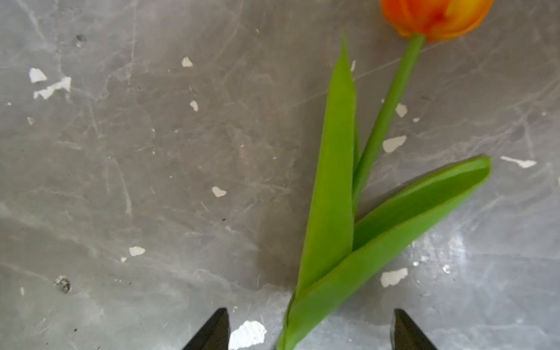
How much extra depth does the spot at column 254, row 211 have over the spot at column 395, row 250? Measure in centimeters. A rough figure will do.
2 cm farther.
how far between the spot at column 254, row 211 and the spot at column 370, row 290
Measure in centimeters. A rough figure will do.
Around 6 cm.
Determine the additional camera distance of the spot at column 187, row 244 over the spot at column 370, row 290. Measure in centimeters. A rough figure will do.
Looks like 2 cm.
Can you tell how far the spot at column 184, row 195 is from the camera? Measure in centimeters. A rough figure will do.
Around 13 cm.
How far away does the spot at column 234, row 331 sit from the point where this was shot? Measure in centimeters. A rough figure will do.
13 cm from the camera.
